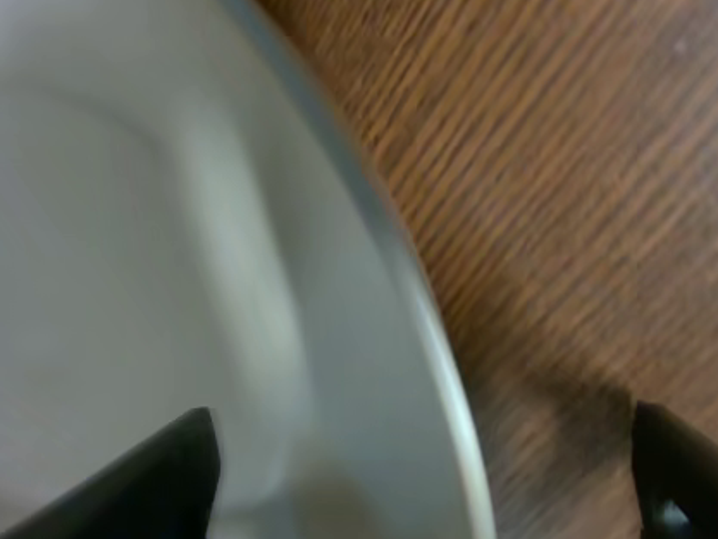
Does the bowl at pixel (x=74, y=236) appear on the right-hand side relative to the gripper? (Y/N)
N.
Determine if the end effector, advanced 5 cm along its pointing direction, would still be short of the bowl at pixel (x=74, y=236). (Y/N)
N.
